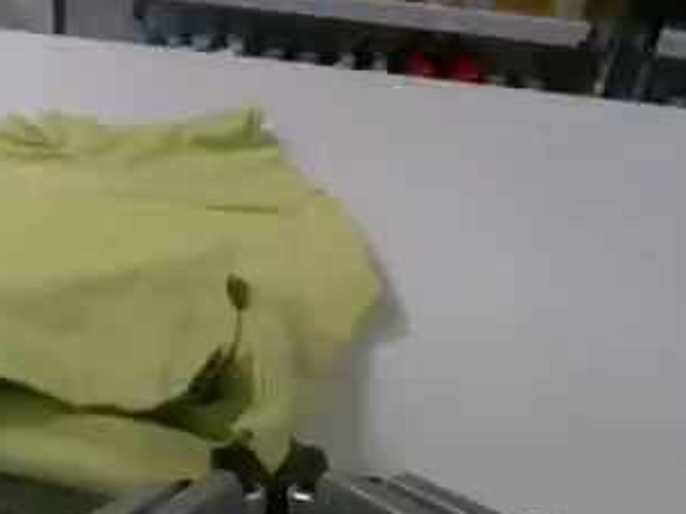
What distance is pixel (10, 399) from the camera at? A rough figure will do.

252 mm

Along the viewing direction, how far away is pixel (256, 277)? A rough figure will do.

348 mm

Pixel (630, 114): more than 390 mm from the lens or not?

yes

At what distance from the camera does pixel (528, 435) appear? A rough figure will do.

286 mm

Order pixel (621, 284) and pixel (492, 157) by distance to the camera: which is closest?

pixel (621, 284)

